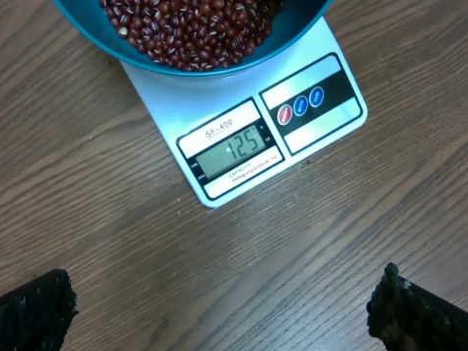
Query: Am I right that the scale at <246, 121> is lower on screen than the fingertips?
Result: No.
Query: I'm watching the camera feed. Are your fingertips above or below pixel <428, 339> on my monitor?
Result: Above.
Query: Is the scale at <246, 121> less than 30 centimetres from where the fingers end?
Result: Yes.
